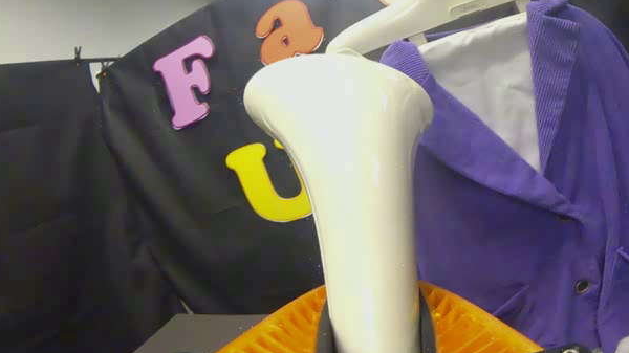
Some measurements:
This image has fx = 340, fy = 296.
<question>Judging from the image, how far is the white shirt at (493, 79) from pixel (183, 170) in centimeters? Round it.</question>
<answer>Around 104 cm.</answer>
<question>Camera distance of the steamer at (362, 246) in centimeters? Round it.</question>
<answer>Around 11 cm.</answer>
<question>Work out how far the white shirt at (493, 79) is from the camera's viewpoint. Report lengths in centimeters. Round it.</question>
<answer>Around 32 cm.</answer>
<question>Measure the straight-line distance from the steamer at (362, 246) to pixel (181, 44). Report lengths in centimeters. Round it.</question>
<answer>Around 120 cm.</answer>
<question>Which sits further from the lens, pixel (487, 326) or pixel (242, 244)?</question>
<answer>Pixel (242, 244).</answer>
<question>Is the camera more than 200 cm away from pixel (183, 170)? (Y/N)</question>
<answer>N.</answer>
